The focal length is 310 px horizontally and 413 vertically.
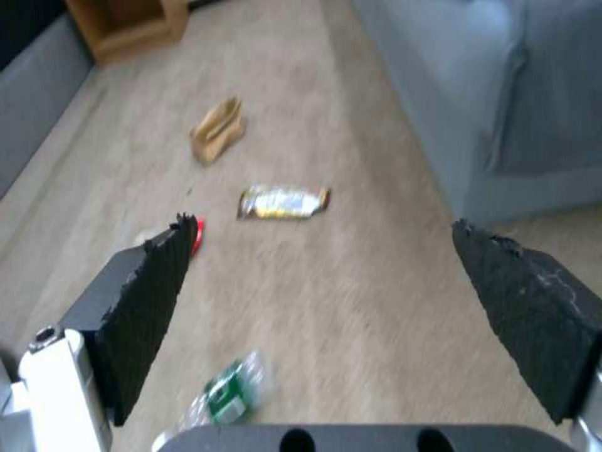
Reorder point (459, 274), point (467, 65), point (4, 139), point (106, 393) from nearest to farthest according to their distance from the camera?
point (106, 393), point (467, 65), point (459, 274), point (4, 139)

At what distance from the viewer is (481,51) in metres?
0.357

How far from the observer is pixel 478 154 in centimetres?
43.8

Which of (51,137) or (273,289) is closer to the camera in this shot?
(273,289)

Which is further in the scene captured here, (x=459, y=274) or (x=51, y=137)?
(x=51, y=137)

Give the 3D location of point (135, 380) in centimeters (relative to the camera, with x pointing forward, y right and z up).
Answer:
(7.9, -4.3, -3.0)

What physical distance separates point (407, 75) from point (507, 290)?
65.7 centimetres

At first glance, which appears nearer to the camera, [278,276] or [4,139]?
[278,276]

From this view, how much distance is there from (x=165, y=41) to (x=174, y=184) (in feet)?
2.912

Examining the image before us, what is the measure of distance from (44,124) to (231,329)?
1.123 meters

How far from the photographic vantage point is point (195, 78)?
1169mm

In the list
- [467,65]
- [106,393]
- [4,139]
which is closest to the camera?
[106,393]

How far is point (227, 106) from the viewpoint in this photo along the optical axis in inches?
34.38

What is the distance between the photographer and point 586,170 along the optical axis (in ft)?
1.519

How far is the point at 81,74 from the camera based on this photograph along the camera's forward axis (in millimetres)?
1382

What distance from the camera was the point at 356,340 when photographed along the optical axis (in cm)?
48.4

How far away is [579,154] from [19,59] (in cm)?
162.4

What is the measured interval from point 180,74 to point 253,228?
2.673 ft

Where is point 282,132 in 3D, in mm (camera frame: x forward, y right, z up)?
(846, -52, 196)

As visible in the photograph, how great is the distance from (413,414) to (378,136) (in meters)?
0.496

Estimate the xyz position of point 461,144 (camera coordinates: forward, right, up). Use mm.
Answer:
(472, 250, 96)

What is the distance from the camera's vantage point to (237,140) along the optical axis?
2.849 feet

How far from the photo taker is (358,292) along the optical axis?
530 millimetres
